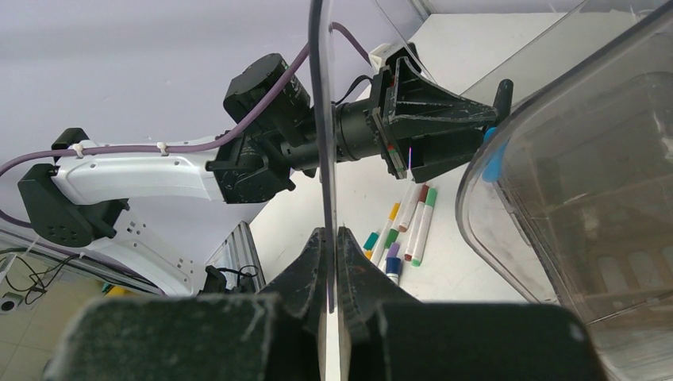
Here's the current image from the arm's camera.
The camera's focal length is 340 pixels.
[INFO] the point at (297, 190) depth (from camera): 82.5 centimetres
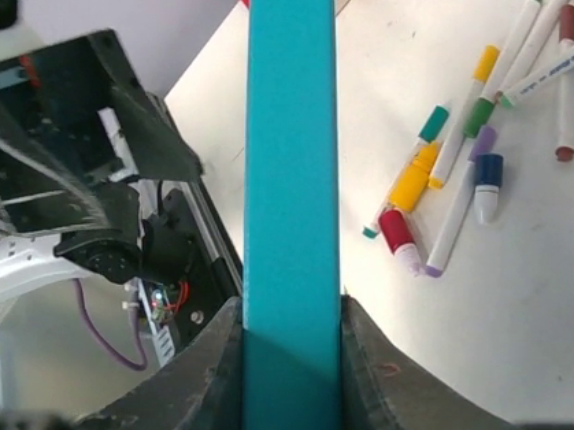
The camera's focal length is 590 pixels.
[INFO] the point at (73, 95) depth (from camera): 39.2 centimetres
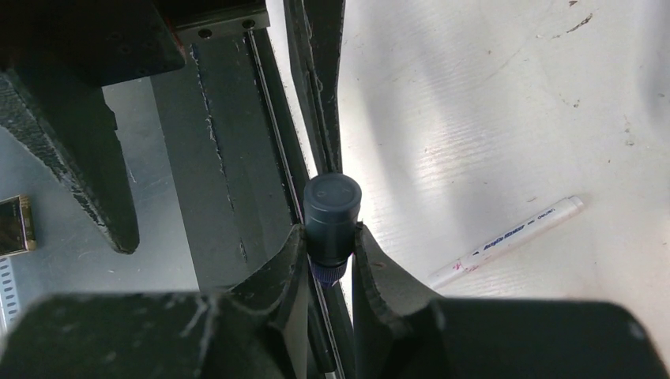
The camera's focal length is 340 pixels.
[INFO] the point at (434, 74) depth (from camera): 27.3 centimetres
